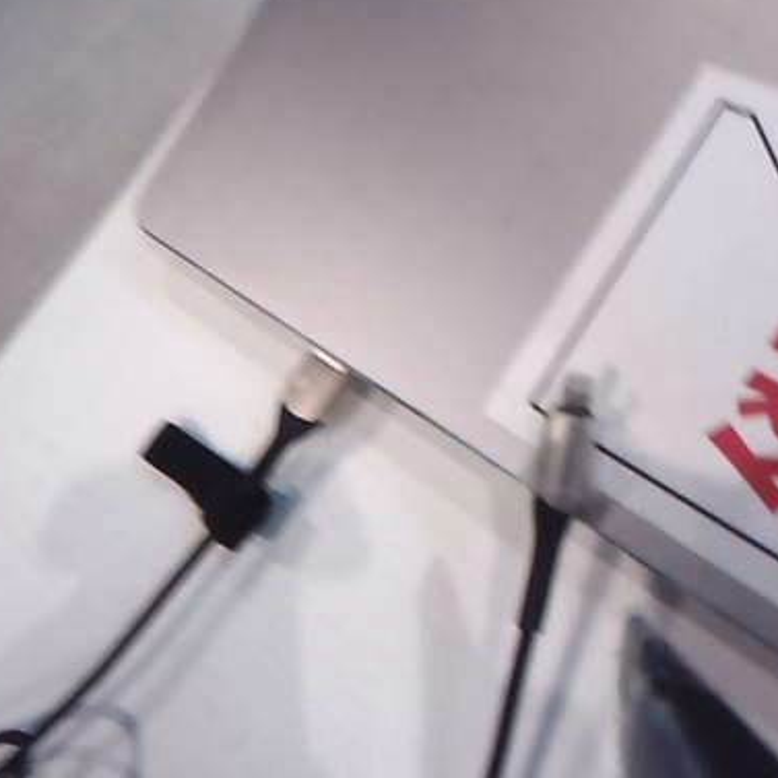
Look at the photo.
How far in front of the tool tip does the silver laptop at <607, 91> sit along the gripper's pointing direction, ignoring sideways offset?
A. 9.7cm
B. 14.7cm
B
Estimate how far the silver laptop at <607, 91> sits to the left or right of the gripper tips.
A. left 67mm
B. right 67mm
B
